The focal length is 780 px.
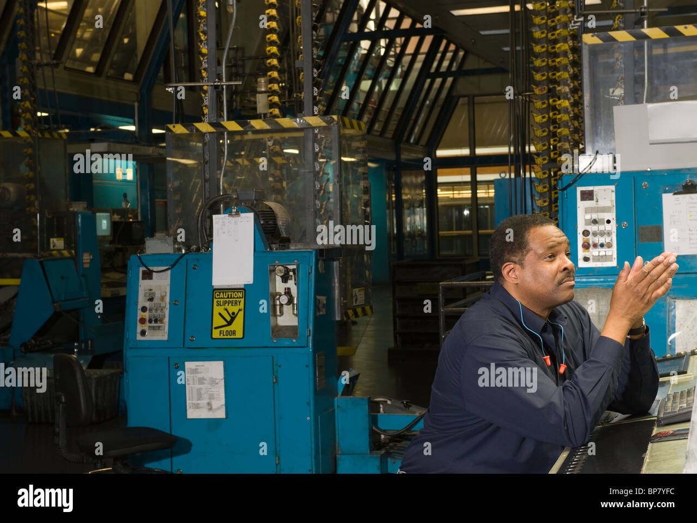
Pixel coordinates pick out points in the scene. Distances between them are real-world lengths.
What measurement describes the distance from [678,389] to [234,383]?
259 centimetres

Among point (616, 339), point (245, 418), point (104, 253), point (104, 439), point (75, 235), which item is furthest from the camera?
point (104, 253)

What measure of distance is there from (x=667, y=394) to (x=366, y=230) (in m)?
3.97

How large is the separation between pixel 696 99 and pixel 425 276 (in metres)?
6.33

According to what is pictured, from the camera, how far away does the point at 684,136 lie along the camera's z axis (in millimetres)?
4479

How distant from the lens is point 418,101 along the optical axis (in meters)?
22.9

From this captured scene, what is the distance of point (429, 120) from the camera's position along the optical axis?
2434 cm

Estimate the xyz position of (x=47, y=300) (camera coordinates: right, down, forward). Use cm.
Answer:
(-298, 39, 774)

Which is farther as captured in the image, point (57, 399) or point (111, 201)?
point (111, 201)

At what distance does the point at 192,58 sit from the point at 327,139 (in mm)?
10298

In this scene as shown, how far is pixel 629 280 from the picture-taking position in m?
2.27

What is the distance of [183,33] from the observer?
15.2 meters

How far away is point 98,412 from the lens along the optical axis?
715cm

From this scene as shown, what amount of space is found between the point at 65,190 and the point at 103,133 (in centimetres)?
385

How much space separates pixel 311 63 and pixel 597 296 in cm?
273

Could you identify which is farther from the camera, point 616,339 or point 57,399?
point 57,399

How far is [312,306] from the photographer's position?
14.8ft

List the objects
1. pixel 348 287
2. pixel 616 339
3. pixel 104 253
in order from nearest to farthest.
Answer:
pixel 616 339 < pixel 348 287 < pixel 104 253

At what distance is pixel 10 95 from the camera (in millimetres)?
10907

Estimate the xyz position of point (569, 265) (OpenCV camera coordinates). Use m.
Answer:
(0.72, 0.01, 2.55)

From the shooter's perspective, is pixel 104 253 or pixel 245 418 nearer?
pixel 245 418
